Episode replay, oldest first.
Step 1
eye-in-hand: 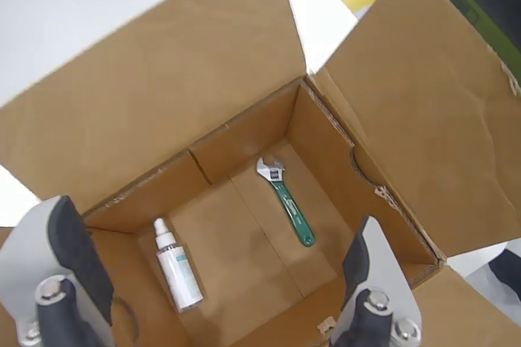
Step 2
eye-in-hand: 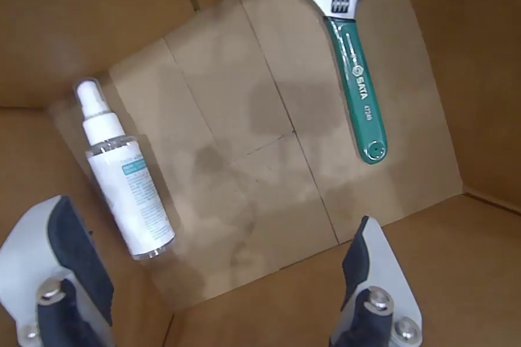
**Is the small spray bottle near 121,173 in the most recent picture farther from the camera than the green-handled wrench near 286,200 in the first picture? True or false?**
false

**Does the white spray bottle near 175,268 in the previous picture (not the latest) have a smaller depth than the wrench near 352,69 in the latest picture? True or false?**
false

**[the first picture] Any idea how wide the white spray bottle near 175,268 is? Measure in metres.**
0.040 m

